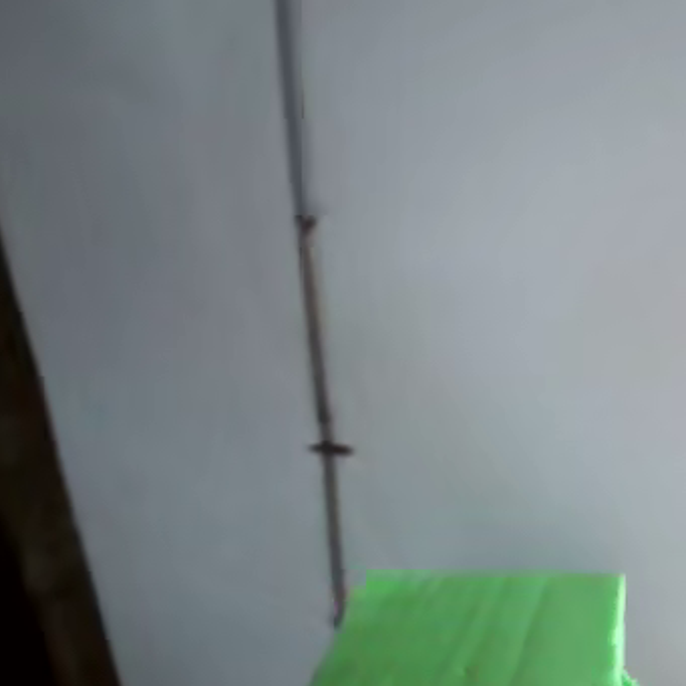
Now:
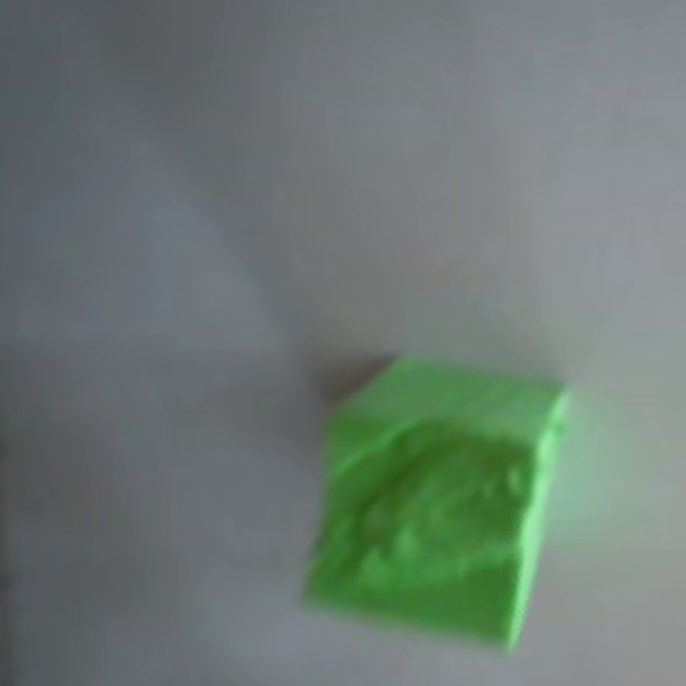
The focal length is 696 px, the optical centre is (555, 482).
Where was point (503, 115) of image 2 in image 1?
out of view
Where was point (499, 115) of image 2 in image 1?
out of view
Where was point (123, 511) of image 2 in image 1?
[411, 416]
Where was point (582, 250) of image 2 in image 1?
out of view
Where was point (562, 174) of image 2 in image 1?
out of view
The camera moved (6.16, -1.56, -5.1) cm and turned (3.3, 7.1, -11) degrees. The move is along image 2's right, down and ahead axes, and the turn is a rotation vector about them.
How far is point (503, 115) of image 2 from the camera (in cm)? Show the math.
Match in image 1: out of view, so can't triangulate
Estimated depth ≈ 10.7 cm
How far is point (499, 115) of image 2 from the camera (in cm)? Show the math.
Match in image 1: out of view, so can't triangulate
Estimated depth ≈ 10.8 cm
